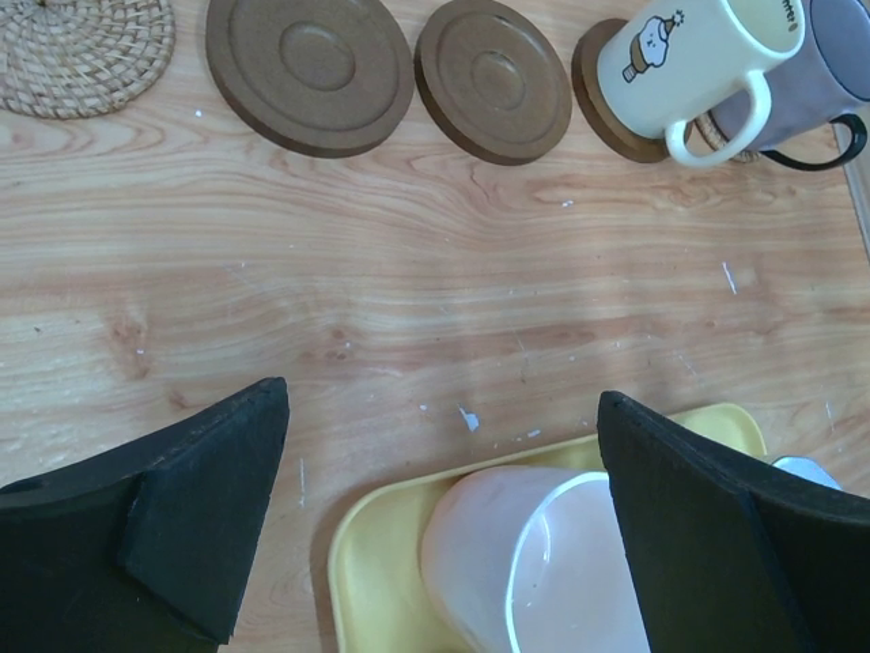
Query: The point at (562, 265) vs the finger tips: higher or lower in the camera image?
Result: Higher
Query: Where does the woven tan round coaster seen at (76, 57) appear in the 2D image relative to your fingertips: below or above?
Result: Above
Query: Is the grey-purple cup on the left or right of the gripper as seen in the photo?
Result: Right
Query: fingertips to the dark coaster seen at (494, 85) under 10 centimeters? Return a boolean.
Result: False
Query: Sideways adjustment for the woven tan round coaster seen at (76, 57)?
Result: Left 16.6 centimeters
